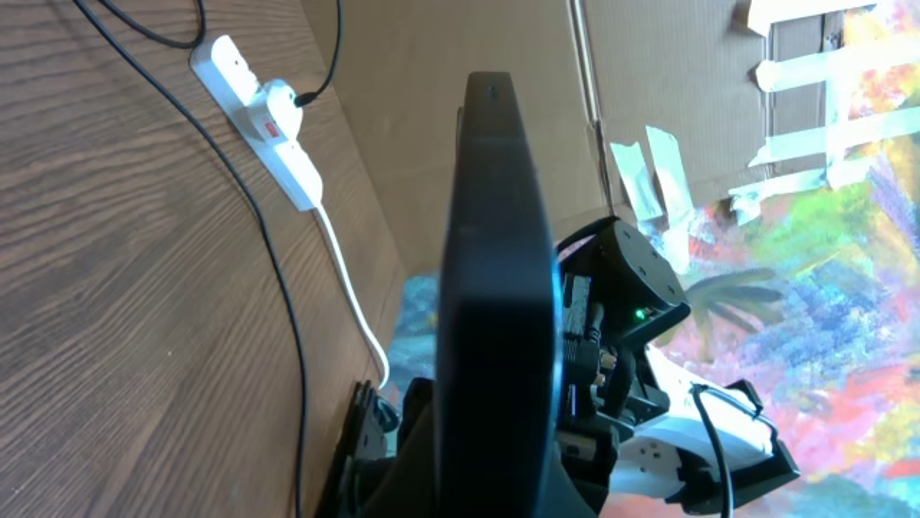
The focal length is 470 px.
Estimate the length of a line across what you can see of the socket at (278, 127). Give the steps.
True size ≈ 20.4 cm
Edges: (211, 39), (322, 186)
Size in pixels = sqrt((322 - 211)^2 + (186 - 39)^2) = 184 px
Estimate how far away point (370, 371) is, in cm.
67.2
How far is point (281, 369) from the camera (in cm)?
45.6
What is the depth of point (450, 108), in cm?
85.0
